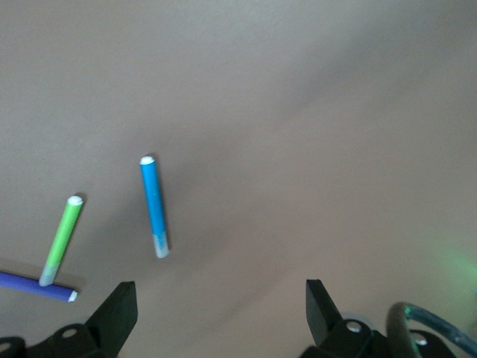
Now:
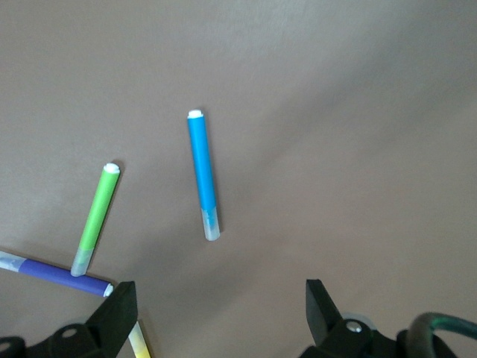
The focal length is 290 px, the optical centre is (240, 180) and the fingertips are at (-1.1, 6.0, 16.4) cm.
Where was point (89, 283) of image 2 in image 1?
[55, 290]
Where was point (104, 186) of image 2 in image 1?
[69, 215]
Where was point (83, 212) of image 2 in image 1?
[49, 234]
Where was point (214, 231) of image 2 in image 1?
[163, 250]
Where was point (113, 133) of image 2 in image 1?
[76, 171]
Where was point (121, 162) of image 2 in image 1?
[83, 195]
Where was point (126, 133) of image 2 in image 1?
[87, 171]
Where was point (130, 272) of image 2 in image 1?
[92, 281]
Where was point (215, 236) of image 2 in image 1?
[164, 254]
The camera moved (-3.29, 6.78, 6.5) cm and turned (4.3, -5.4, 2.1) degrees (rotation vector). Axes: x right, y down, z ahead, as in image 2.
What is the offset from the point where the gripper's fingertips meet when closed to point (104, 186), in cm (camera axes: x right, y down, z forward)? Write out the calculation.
In image 1: (69, 215)
Lens distortion: small
Without the rotation = (69, 215) rotated by (-4.3, 5.4, -2.1) degrees = (104, 241)
Parallax in y = 241 - 186 = 55 px
Pixels from centre = 241 - 180 = 61 px
Depth = (focal length * move down - pixels from centre * move ahead) / parallax = (290 * 6.78 - 61 * 6.5) / 55 = (1966.2 - 396.5) / 55 = 1569.7 / 55 = 28.5 cm
Right of the camera = (x - centre x) * depth / focal length = (104 - 240) * 28.5 / 290 = -13.4 cm
Down from the camera = (y - centre y) * depth / focal length = (186 - 180) * 28.5 / 290 = 0.6 cm
From the fingertips = (right, down, depth) - fingertips = (-13.4, 0.6, 28.5) - (-1.1, 6.0, 16.4) = (-12.3, -5.4, 12.1) cm
If I closed now, would that point be between the fingertips? no
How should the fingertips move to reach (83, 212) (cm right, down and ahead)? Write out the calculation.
In image 1: (49, 234)
Lens distortion: small
Without the rotation = (49, 234) rotated by (-4.3, 5.4, -2.1) degrees = (86, 260)
Parallax in y = 260 - 212 = 48 px
Pixels from centre = 260 - 180 = 80 px
Depth = (focal length * move down - pixels from centre * move ahead) / parallax = (290 * 6.78 - 80 * 6.5) / 48 = (1966.2 - 520) / 48 = 1446.2 / 48 = 30.1 cm
Right of the camera: about -16.5 cm
Down from the camera: about 3.4 cm
From the fingertips = (right, down, depth) - fingertips = (-16.5, 3.4, 30.1) - (-1.1, 6.0, 16.4) = (-15.4, -2.6, 13.7) cm
If I closed now, would that point be between the fingertips? no
